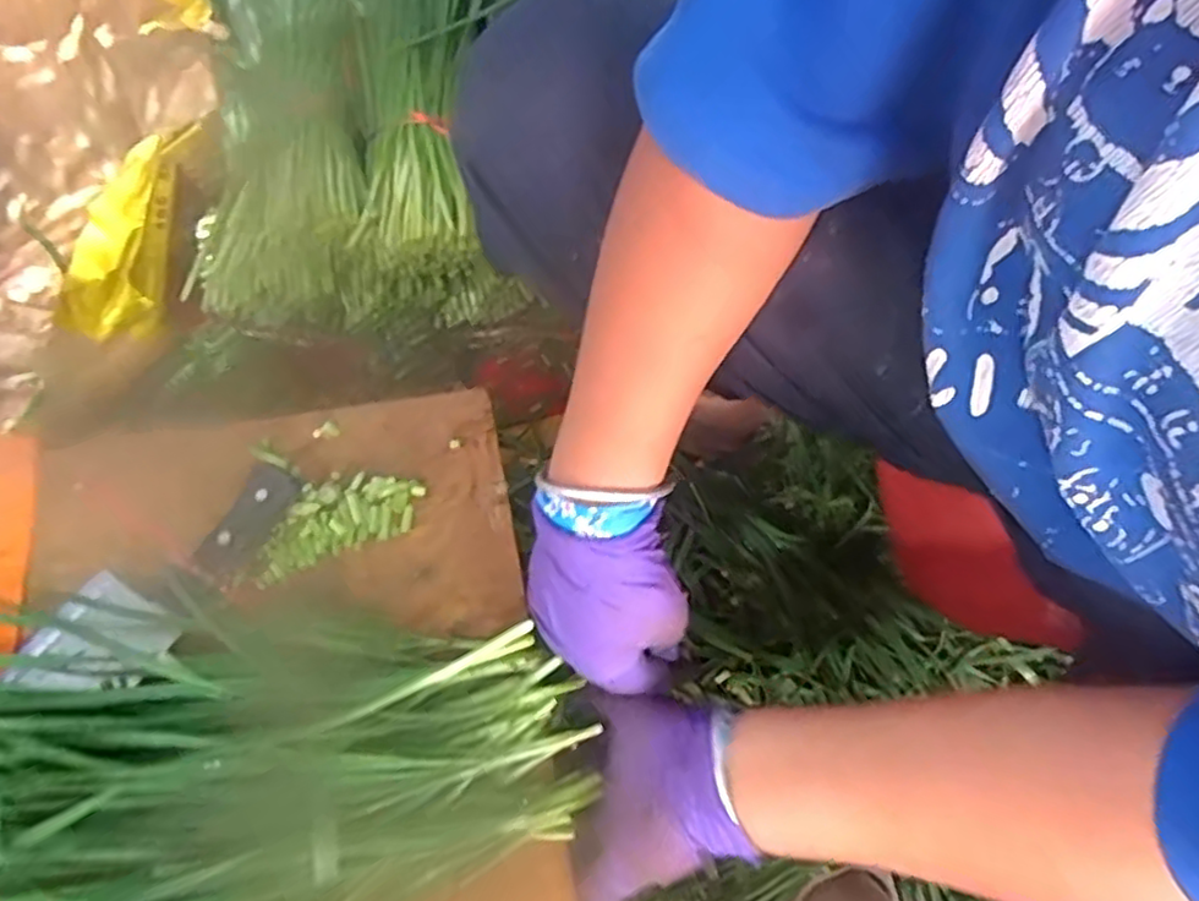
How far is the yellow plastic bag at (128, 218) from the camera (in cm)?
72.7
